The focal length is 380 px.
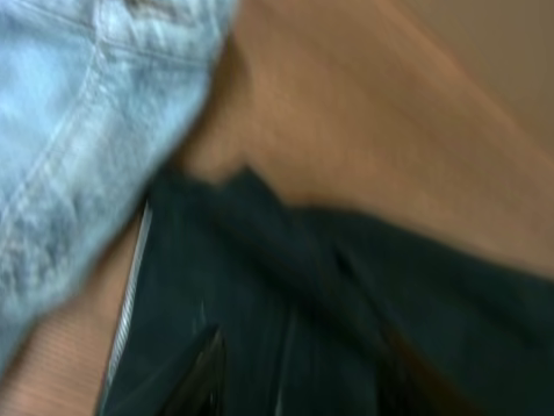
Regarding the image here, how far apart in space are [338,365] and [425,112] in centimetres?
22.2

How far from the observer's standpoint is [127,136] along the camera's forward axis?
0.197m

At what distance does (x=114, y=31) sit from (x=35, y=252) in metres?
0.110

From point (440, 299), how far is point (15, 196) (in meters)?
0.293

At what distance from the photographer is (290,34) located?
281 mm

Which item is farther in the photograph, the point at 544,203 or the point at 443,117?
the point at 544,203

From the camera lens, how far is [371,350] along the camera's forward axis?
0.272 m

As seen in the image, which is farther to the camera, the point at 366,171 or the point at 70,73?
the point at 366,171

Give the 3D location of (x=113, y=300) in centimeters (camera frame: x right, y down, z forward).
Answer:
(-9.0, 5.1, 21.5)

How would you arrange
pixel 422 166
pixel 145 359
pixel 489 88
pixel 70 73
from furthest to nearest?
1. pixel 489 88
2. pixel 422 166
3. pixel 145 359
4. pixel 70 73

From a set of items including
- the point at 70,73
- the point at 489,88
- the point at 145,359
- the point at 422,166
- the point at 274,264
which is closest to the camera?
the point at 70,73

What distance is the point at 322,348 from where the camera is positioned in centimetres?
26.2

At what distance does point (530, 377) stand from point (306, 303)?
0.790 ft

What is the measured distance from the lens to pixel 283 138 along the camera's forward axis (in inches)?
10.55

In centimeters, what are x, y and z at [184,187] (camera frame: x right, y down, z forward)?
(-5.6, -1.2, 23.6)

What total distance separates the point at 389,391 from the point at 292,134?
0.707ft

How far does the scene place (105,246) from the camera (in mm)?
217

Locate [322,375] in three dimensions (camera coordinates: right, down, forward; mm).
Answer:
(32, 117, 260)

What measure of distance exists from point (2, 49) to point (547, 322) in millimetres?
463

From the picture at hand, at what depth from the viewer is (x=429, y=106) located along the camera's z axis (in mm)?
324

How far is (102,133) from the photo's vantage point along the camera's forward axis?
0.621ft

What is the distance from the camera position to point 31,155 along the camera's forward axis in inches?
6.84

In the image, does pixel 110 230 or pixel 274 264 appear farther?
pixel 274 264
